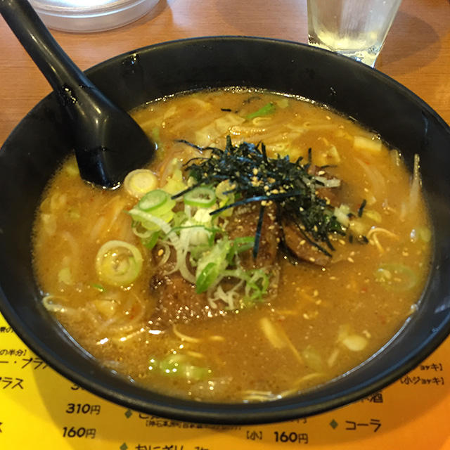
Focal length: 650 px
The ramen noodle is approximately 17.6 cm in width.
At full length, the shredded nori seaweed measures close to 8.4 cm.
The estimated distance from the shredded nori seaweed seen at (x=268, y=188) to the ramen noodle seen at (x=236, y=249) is 3.3 cm.
